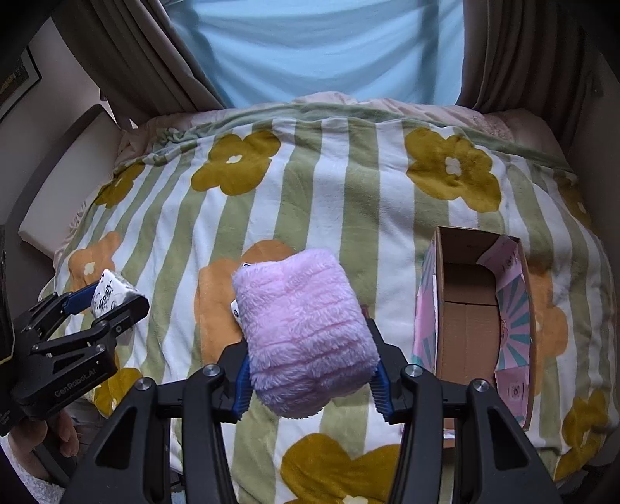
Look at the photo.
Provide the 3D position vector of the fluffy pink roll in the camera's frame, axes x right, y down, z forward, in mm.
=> [-2, 26, 83]
